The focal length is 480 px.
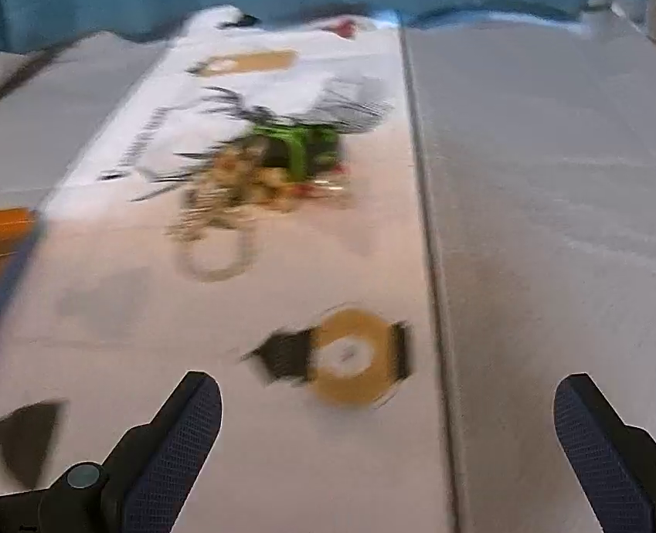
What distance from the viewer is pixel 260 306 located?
260 millimetres

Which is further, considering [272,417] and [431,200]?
[431,200]

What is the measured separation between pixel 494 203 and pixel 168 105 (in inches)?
13.37

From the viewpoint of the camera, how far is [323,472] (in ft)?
0.63

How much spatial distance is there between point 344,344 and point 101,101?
1.459ft

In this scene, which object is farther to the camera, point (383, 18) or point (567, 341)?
point (383, 18)

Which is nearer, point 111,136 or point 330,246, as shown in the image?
point 330,246

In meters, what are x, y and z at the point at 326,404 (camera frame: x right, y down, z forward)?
(-0.002, 0.064, 0.215)

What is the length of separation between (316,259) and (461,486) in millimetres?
152

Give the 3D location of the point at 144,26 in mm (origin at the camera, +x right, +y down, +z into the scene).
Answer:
(-272, -336, 587)

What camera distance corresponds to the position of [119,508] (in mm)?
67

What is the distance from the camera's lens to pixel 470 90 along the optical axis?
15.97 inches

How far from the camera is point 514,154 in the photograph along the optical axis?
33.1cm

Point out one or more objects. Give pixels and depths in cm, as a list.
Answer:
- white cloth [616, 264]: 24.6 cm

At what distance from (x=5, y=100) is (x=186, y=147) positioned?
461 millimetres

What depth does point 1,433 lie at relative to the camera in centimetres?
21.4

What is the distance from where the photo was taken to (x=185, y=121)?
1.385 feet

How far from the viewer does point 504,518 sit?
0.542 feet
